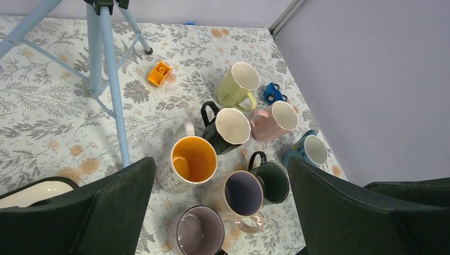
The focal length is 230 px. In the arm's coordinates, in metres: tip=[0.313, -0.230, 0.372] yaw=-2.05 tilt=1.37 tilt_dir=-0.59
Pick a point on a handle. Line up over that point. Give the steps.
Handle: at (210, 103)
Spot straight below the gripper: (138, 215)
Gap right in the picture ~ 0.094 m
Gap up in the picture ~ 0.218 m
Picture right, in the arm's axes = (cos(yaw), sin(yaw)) = (cos(-2.05), sin(-2.05)) = (-0.461, -0.887)
Picture up, in the arm's axes = (-sin(yaw), cos(yaw)) = (0.887, -0.461)
Move = gap right * picture right + gap up * picture up = 0.094 * (-0.461, -0.887) + 0.218 * (0.887, -0.461) = (0.150, -0.184) m
New position = tip + move = (0.313, -0.230) + (0.150, -0.184) = (0.463, -0.414) m
Distance to move = sqrt(0.150**2 + (-0.184)**2) = 0.237 m
Already lined up (within 0.02 m)? 0.237 >= 0.02, so no
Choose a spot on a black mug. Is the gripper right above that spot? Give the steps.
Black mug: at (269, 173)
Spot straight below the gripper: (138, 215)
Gap right in the picture ~ 0.270 m
Gap up in the picture ~ 0.101 m
Picture right, in the arm's axes = (cos(yaw), sin(yaw)) = (cos(-2.05), sin(-2.05)) = (-0.461, -0.887)
Picture up, in the arm's axes = (-sin(yaw), cos(yaw)) = (0.887, -0.461)
Move = gap right * picture right + gap up * picture up = 0.270 * (-0.461, -0.887) + 0.101 * (0.887, -0.461) = (-0.035, -0.286) m
New position = tip + move = (0.313, -0.230) + (-0.035, -0.286) = (0.278, -0.516) m
Distance to move = sqrt((-0.035)**2 + (-0.286)**2) = 0.288 m
Lined up (within 0.02 m)? 0.288 >= 0.02, so no
